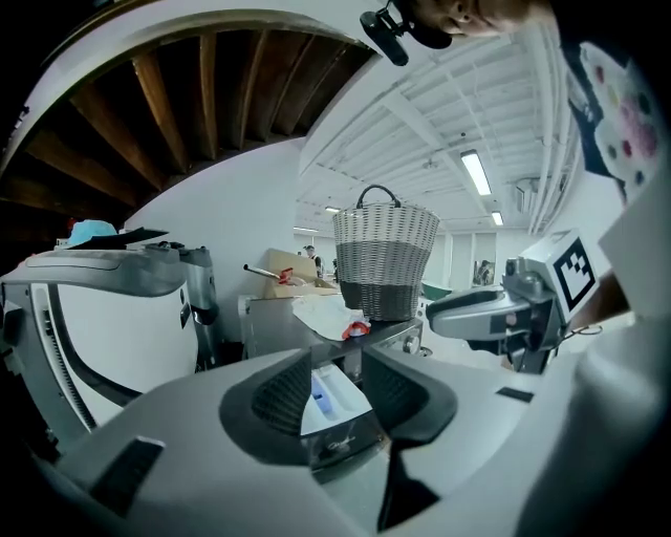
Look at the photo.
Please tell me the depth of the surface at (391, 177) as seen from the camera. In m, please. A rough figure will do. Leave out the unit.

2.65

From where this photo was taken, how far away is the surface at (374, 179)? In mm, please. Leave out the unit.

2823

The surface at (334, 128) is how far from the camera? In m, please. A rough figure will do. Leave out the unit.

1.32

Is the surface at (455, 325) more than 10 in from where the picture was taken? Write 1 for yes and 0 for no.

0

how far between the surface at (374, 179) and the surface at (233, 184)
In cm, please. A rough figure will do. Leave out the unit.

252

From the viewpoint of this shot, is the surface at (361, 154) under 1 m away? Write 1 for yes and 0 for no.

0

